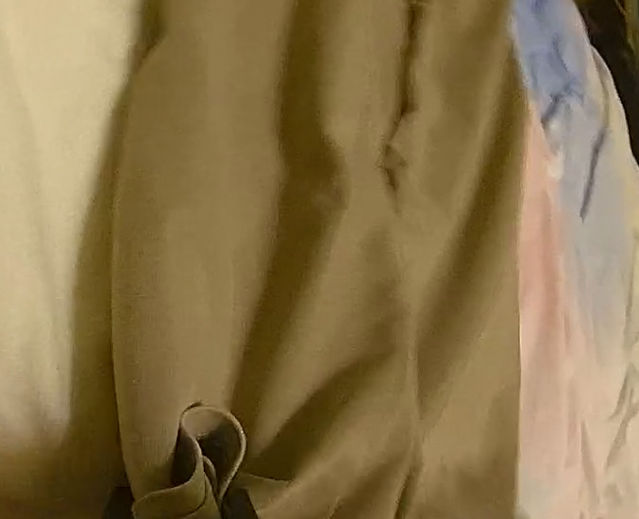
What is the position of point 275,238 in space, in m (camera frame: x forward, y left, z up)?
(0.198, 0.012, 0.006)

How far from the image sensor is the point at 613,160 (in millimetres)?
684

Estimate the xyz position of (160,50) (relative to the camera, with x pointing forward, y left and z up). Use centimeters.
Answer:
(18.5, 4.2, 5.9)

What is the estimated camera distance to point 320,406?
0.625ft

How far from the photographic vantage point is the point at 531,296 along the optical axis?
0.438 metres

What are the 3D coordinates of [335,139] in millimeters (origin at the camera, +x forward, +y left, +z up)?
(207, -5, 36)

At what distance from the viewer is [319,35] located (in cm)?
23.5

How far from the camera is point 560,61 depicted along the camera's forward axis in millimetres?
582

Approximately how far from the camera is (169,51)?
0.612 ft

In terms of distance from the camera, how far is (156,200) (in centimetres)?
17.5

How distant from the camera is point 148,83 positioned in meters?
0.181

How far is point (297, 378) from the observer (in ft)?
0.611
